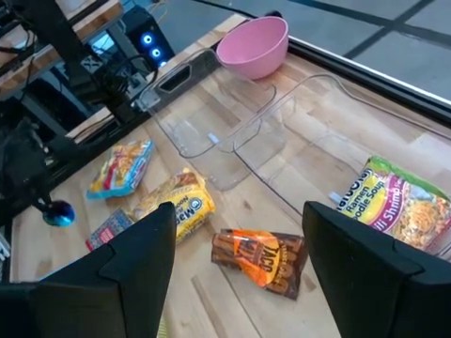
> From this vantage point, how far off is the ramen noodle packet at (391, 200)?
About 33 cm.
> Determine the left-right offset of the ramen noodle packet at (391, 200) from the fingertips.
Just about 18 cm to the right.
> How much reach is still needed along the approach axis to get level with the snack packet at (266, 253)?
23 cm.
> Left/right offset of the snack packet at (266, 253) with respect to the end effector?
Estimate: 5 cm to the right.
> In the picture from the camera on the wrist, what's the up/down difference between the snack packet at (266, 253) and the gripper's direction line?
18 cm down in the wrist view.
